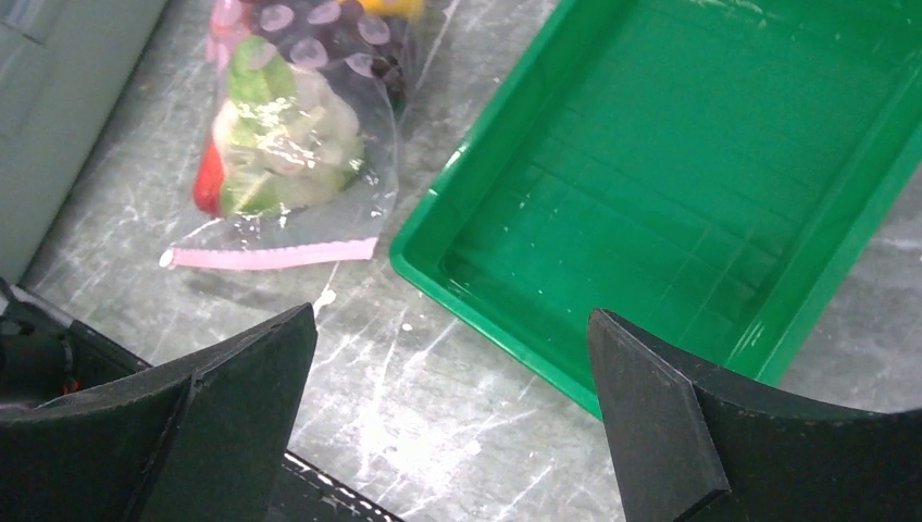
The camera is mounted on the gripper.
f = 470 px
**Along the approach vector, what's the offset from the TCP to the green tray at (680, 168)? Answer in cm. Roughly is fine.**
That'd be 20cm.

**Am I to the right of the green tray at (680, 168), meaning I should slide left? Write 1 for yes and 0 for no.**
0

